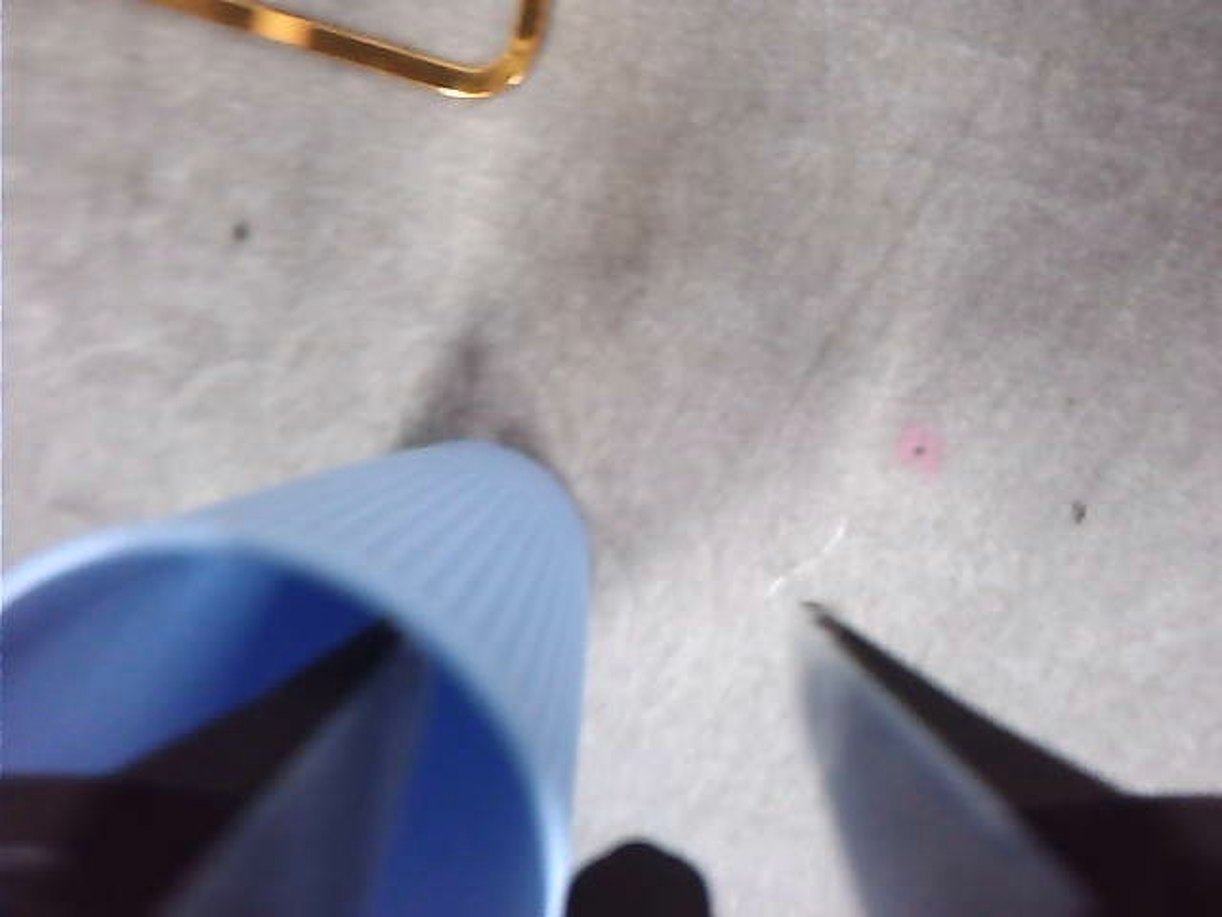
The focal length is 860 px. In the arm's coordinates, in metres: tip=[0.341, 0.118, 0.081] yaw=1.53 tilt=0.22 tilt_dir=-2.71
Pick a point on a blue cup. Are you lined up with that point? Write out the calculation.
Blue cup: pixel (167, 644)
Going straight down, the gripper lands at: (654, 517)
Offset right in the image ≈ -0.072 m
Offset up in the image ≈ -0.006 m
Image right, in the arm's axes = (cos(yaw), sin(yaw)) = (cos(1.53), sin(1.53)) = (0.041, 0.999)
Image up, in the arm's axes = (-sin(yaw), cos(yaw)) = (-0.999, 0.041)
Move = offset right × image right + offset up × image up = -0.072 × (0.041, 0.999) + (-0.006) × (-0.999, 0.041) = (0.003, -0.072) m
Goal = tip + move = (0.341, 0.118) + (0.003, -0.072) = (0.344, 0.046) m
Distance to move = √(0.003² + (-0.072)²) = 0.072 m
Lined up (within 0.02 m)? 0.072 ≥ 0.02, so no
